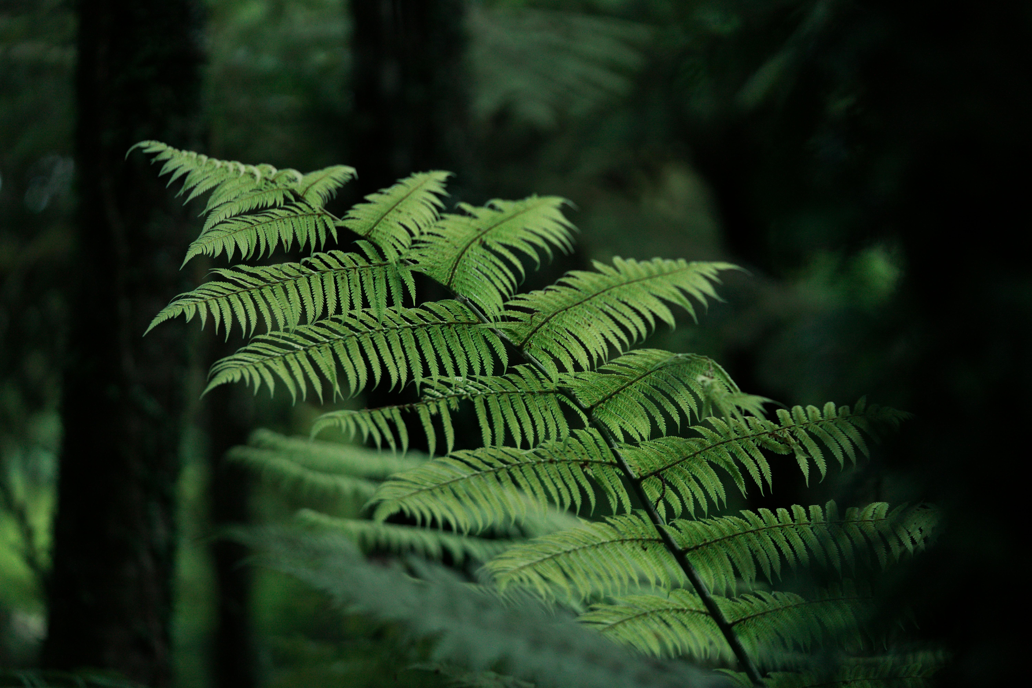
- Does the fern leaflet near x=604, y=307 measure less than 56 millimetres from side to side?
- No
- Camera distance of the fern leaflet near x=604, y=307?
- The camera is 899 millimetres from the fern leaflet near x=604, y=307.
